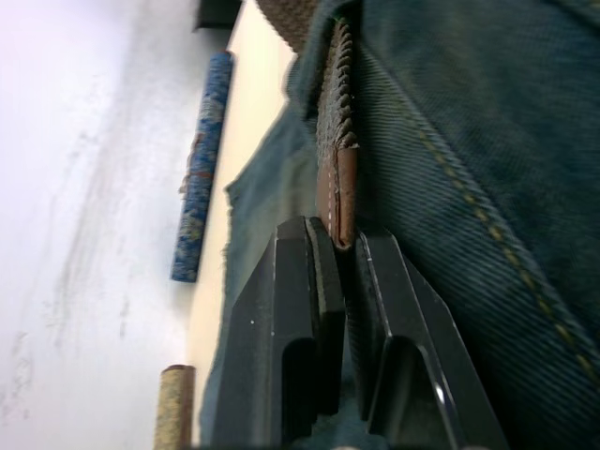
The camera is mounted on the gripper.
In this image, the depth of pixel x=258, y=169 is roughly 0.394 m.
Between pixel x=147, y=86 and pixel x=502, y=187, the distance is 0.860 m.
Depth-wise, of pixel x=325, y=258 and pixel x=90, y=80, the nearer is pixel x=325, y=258.
